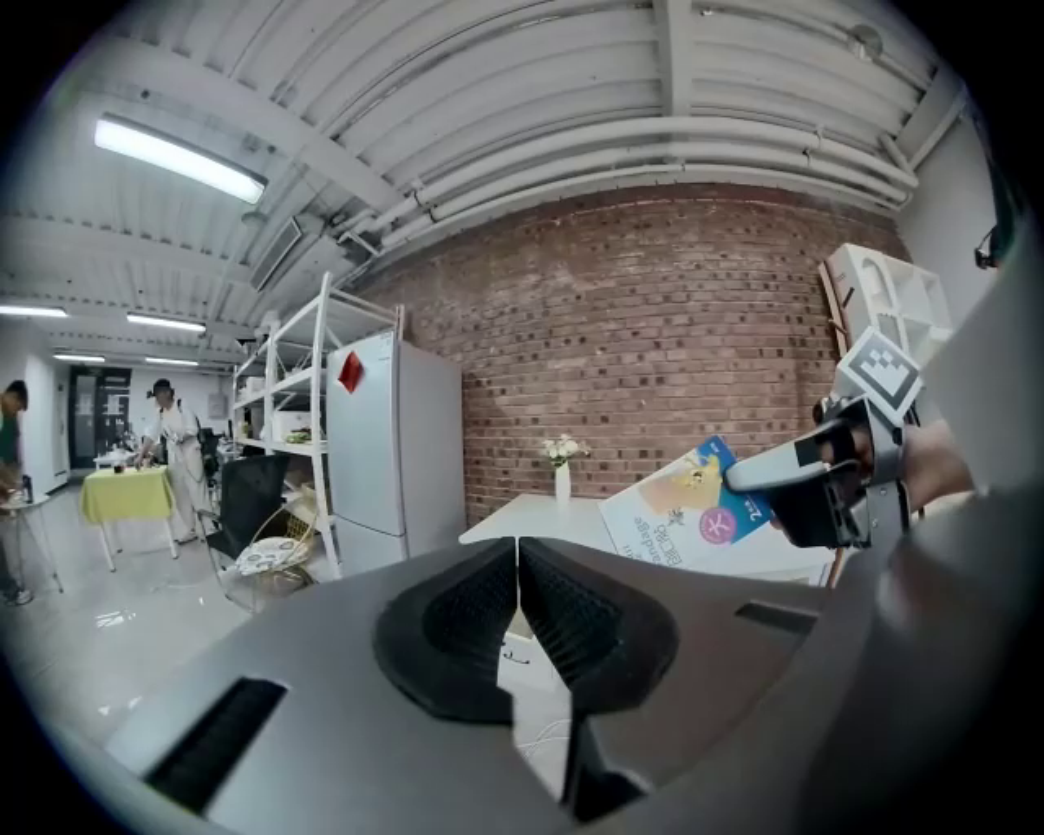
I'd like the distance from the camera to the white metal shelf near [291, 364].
213.6 cm
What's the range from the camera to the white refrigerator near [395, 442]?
95.8 cm
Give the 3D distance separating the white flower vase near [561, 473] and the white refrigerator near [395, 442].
78.2 cm
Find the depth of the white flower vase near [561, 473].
120.1 cm
